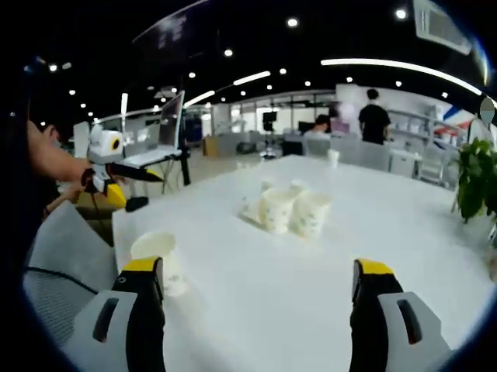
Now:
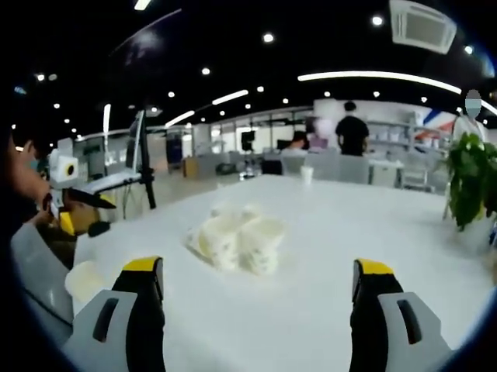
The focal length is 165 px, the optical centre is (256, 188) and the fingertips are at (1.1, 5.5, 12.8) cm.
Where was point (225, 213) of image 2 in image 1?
[277, 186]
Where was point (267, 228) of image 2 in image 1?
[316, 198]
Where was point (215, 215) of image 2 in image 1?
[267, 187]
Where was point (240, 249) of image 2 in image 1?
[293, 215]
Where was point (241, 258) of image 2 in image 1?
[291, 224]
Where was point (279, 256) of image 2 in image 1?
[323, 224]
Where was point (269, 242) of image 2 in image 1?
[319, 209]
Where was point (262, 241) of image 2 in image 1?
[314, 208]
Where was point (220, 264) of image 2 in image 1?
[275, 229]
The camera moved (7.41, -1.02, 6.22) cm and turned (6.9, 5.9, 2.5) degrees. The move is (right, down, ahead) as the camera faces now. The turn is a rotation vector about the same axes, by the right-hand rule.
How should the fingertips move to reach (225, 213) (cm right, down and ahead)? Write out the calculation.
Match in image 1: (277, 186)
Lens distortion: small
With the camera's turn undone = (277, 186) rotated by (-6.9, -5.9, -2.5) degrees = (260, 205)
Shift in x = 260 - 225 = 35 px
Pixels from centre = 260 - 256 = 4 px
Depth = (focal length · move right - pixels from centre · move ahead) / shift = (165 · 7.41 - 4 · 6.22) / 35 = (1222.65 - 24.88) / 35 = 1197.77 / 35 = 34.2 cm
Right of the camera = (x - centre x) · depth / focal length = (225 - 256) · 34.2 / 165 = -6.4 cm
Down from the camera = (y - centre y) · depth / focal length = (213 - 188) · 34.2 / 165 = 5.2 cm
From the fingertips = (right, down, depth) - fingertips = (-6.4, 5.2, 34.2) - (1.1, 5.5, 12.8) = (-7.5, -0.3, 21.4) cm
Would the fingertips close on that exact spot? no
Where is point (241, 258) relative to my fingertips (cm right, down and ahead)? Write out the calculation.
Match in image 1: (291, 224)
Lens distortion: too large to triangulate
Estimated depth ≈ 28.0 cm
Right of the camera ≈ -2.6 cm
Down from the camera ≈ 12.7 cm
From the fingertips = (right, down, depth) - fingertips = (-2.6, 12.7, 28.0) - (1.1, 5.5, 12.8) = (-3.7, 7.2, 15.2) cm
Would the fingertips close on that exact spot? no
